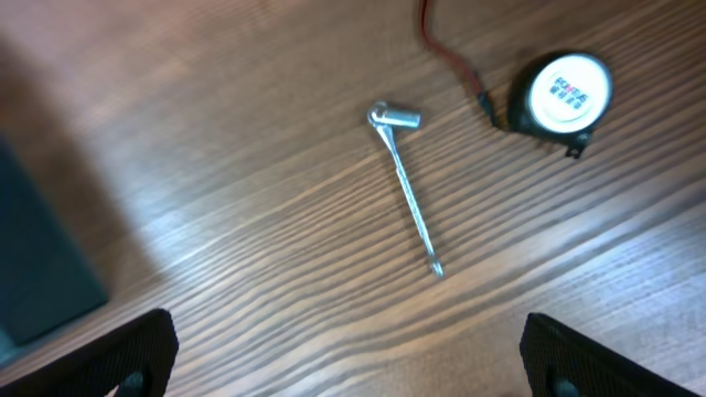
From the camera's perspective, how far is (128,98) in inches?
10.44

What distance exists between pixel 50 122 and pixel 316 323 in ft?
0.835

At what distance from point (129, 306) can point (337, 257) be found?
0.558 feet

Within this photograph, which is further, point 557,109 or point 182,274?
point 182,274

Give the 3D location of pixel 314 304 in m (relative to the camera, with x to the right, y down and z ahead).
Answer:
(-0.026, 0.082, 0.272)

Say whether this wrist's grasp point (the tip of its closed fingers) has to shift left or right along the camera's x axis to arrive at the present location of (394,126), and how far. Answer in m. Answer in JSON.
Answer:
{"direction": "right", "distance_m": 0.031}

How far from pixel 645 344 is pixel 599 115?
0.179m

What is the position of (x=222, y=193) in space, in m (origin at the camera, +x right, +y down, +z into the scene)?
(-0.095, -0.003, 0.268)

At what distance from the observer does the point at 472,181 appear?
0.844ft

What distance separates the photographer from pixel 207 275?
10.81 inches

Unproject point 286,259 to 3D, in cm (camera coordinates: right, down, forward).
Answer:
(-4.8, 4.7, 27.0)

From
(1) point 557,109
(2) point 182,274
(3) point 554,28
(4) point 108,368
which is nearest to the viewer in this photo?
(4) point 108,368

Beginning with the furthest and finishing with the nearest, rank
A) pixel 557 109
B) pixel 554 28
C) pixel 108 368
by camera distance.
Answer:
pixel 554 28
pixel 557 109
pixel 108 368

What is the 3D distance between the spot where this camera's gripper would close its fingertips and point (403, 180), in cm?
17.3

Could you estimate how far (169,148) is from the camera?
0.876 ft

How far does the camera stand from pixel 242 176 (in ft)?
0.872

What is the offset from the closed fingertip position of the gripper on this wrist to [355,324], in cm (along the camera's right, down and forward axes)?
(0.5, 6.2, 17.8)

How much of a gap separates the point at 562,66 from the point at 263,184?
0.687 ft

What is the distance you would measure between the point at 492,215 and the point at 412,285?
0.255 feet

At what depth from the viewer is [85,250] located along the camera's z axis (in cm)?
27.8

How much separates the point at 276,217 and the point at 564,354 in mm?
217

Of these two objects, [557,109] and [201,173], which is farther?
[201,173]

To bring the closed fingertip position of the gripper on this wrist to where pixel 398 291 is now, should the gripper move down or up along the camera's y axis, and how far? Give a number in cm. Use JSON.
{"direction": "down", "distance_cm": 3.6}

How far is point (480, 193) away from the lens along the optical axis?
25.8 centimetres

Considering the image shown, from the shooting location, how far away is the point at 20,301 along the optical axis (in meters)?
0.223

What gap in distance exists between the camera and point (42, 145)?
27.2 centimetres
